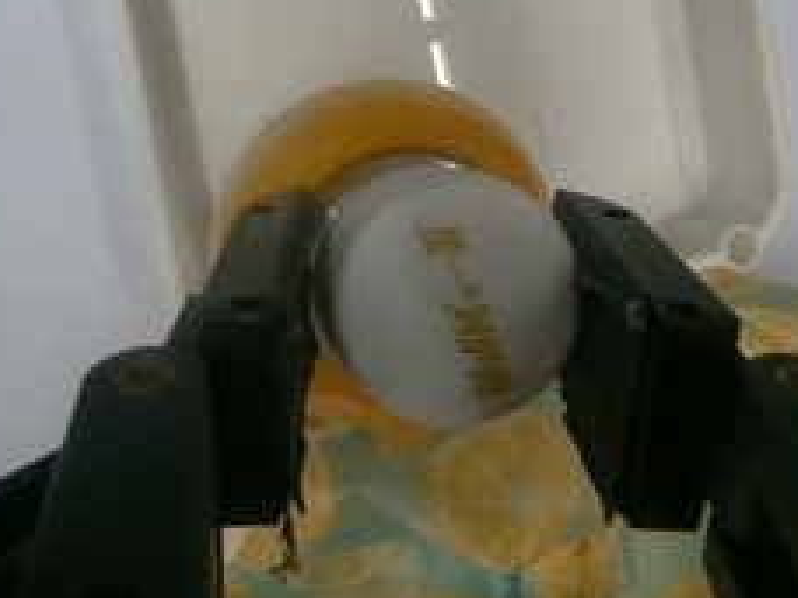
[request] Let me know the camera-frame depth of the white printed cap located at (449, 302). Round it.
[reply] 9 cm
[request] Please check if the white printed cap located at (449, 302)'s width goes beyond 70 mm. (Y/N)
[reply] N
